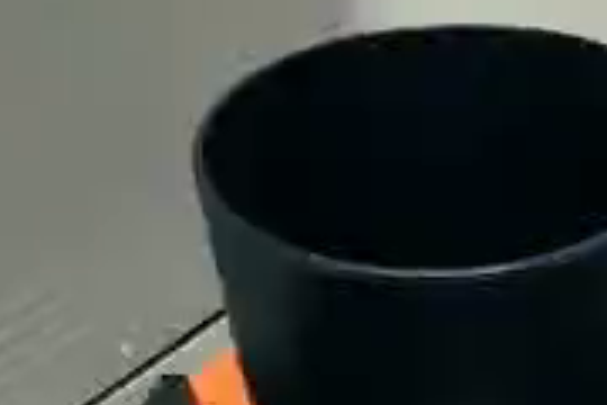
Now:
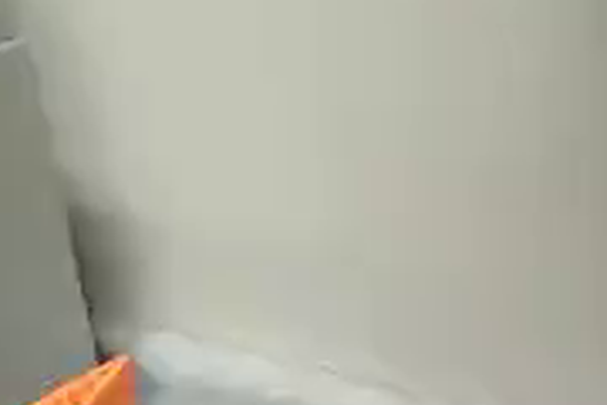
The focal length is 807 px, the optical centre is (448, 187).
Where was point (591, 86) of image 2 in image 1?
out of view
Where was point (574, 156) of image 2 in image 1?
out of view
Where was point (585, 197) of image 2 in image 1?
out of view
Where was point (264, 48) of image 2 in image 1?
out of view
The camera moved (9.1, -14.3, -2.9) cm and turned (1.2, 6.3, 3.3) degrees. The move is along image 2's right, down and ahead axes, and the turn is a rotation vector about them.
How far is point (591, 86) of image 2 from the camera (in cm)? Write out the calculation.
In image 1: out of view, so can't triangulate
Depth ≈ 39.2 cm
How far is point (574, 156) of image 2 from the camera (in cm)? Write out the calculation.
In image 1: out of view, so can't triangulate
Depth ≈ 40.9 cm
